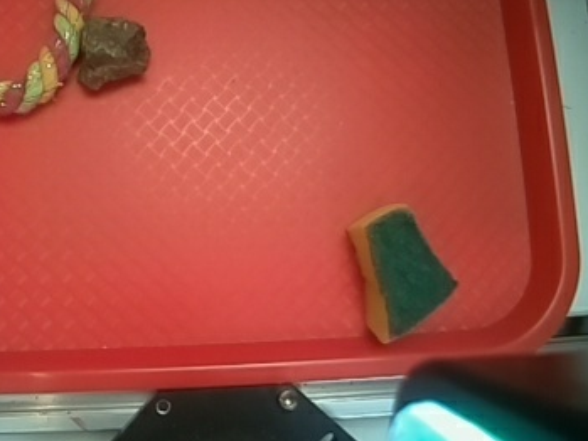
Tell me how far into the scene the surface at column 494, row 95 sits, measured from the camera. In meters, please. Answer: Roughly 0.310 meters.
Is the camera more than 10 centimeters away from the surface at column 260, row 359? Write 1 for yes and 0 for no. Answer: 1
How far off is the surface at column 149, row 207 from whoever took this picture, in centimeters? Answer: Roughly 27.1 centimeters from the viewpoint.
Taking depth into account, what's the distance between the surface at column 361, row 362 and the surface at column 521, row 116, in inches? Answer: 6.0 inches
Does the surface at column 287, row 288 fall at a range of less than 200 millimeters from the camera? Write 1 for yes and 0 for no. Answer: 0
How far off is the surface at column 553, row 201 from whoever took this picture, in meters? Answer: Depth: 0.299 meters.
